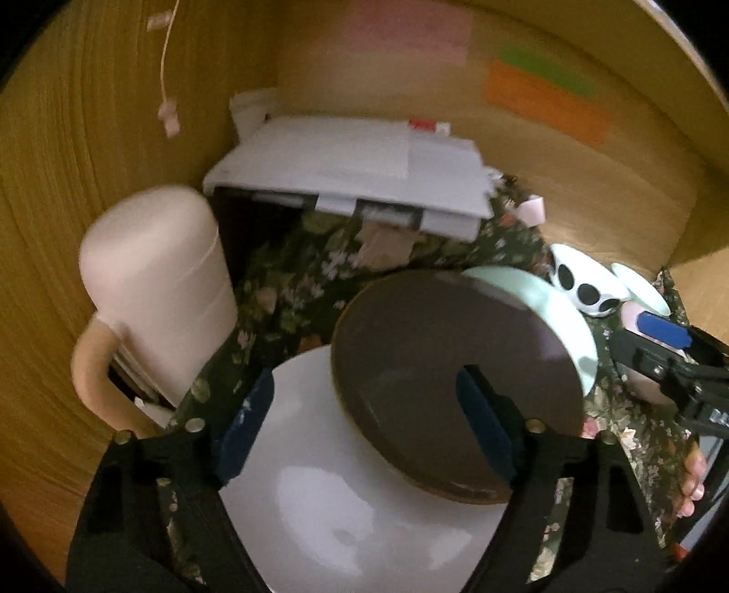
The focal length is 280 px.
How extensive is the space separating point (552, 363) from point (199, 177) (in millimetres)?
322

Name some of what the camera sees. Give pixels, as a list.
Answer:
- brown plate (438,365)

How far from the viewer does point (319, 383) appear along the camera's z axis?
18.0 cm

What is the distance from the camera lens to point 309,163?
0.186 meters

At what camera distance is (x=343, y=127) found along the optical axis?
22.9 centimetres

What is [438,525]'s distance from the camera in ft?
0.397

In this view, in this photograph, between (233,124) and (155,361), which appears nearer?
(155,361)

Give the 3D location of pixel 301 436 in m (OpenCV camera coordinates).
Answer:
(-0.039, 0.089, 0.155)

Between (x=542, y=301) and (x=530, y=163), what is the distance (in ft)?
0.625

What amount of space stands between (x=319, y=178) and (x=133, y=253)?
0.126 m

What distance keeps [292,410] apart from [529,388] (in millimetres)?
172

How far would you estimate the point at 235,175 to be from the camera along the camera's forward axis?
0.585ft

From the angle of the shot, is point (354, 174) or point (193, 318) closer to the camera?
point (193, 318)

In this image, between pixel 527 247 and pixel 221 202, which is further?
pixel 527 247

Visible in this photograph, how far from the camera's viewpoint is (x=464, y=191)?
173 mm

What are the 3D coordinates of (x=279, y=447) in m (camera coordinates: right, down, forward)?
(-0.051, 0.093, 0.145)

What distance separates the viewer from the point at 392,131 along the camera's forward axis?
0.226 meters

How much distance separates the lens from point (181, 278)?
10.1 centimetres
